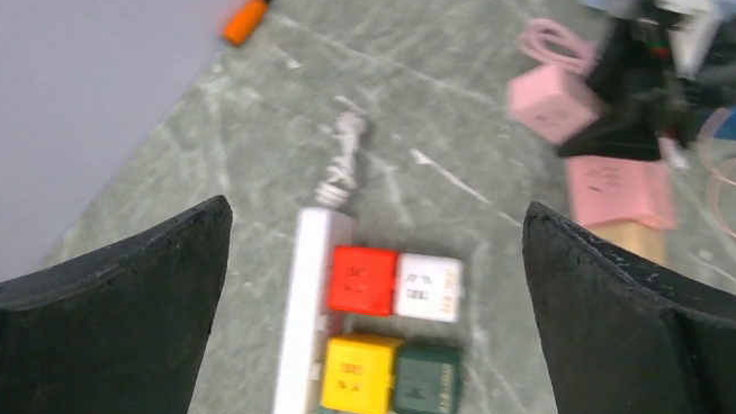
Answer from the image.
For my lab report, what is the width of the pink socket cube located at 552,102? No need to be exact.
Approximately 64 mm.
which is deeper the white plug located at 326,227 or the pink socket cube located at 552,102
The white plug.
